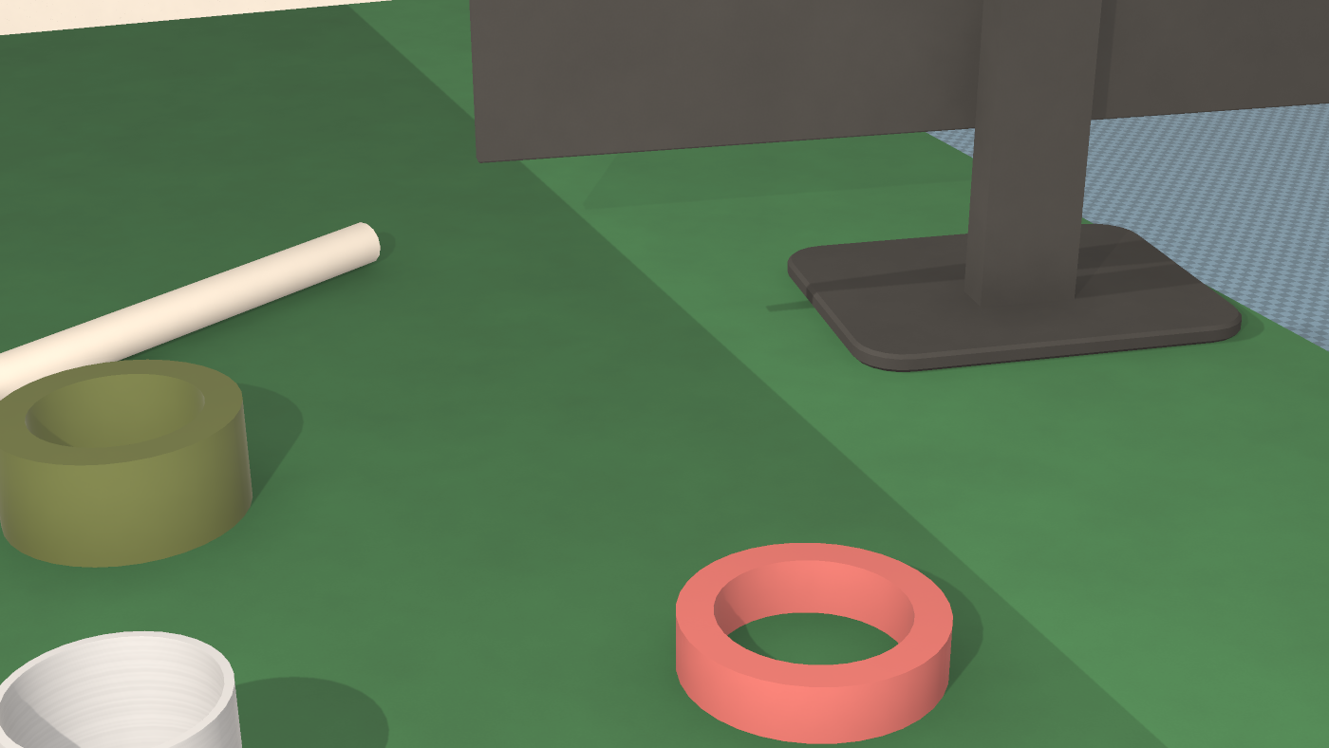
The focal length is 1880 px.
The range from the camera to the monitor at (915, 84) is 100 cm.
The estimated depth of point (12, 469) from the camera is 79 cm.
In this photo, of point (1171, 650) and point (1195, 116), the one closer to the camera is point (1171, 650).
The camera's distance to point (46, 118) comes out to 140 cm.
Of point (21, 164) and point (1032, 302), nearest the camera position is point (1032, 302).
Seen from the camera, point (57, 350) lies at a depth of 95 cm.
